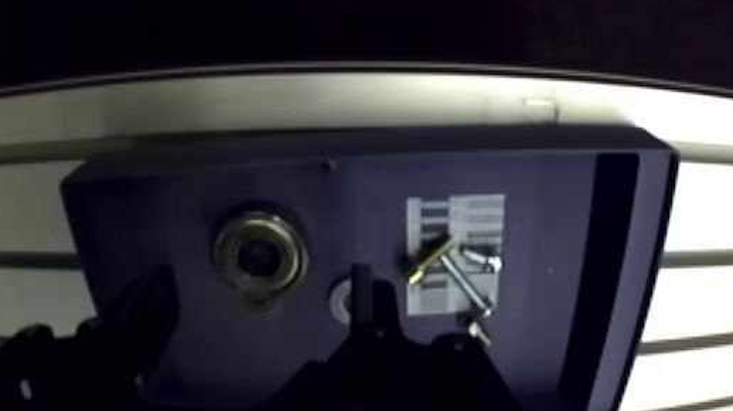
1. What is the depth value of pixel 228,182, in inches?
7.4 inches
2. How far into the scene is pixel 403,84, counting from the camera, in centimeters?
18.1 centimeters
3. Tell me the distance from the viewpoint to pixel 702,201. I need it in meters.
0.200 meters
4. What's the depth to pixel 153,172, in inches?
6.3 inches
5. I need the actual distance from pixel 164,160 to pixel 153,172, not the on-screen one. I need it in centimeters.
0.9 centimeters
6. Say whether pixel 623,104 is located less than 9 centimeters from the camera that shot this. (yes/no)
no
